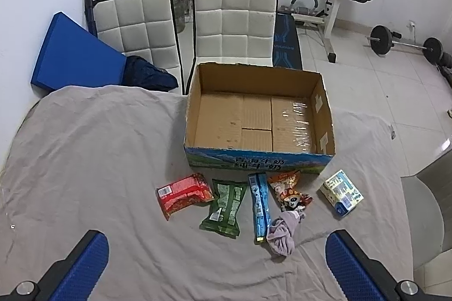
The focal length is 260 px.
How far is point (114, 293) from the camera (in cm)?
47.1
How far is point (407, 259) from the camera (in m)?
0.50
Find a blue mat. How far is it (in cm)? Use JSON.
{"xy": [72, 55], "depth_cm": 81.6}
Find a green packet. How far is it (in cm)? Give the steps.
Pixel: (223, 207)
Opposite edges: (218, 234), (228, 181)
Size in pixels = √((228 − 218)² + (234 − 181)²) = 54 px
Real size ≈ 12.4 cm
Depth = focal length × real size / size in pixels = 260 × 12.4 / 54 = 59.7 cm
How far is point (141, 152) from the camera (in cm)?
64.4
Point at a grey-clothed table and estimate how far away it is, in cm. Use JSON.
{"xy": [85, 163], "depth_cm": 62.3}
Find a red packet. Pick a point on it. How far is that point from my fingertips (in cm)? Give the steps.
Where the fingertips would meet: at (218, 221), depth ≈ 13.1 cm
Red packet: at (184, 195), depth ≈ 57.8 cm
Forward = object depth − fingertip depth = 57.8 − 13.1 = 44.7 cm
Right of the fingertips ≈ -7.6 cm
Down from the fingertips ≈ 6.0 cm
Straight-line distance = √(forward² + right² + down²) = √(44.7² + (-7.6)² + 6.0²) = 45.7 cm
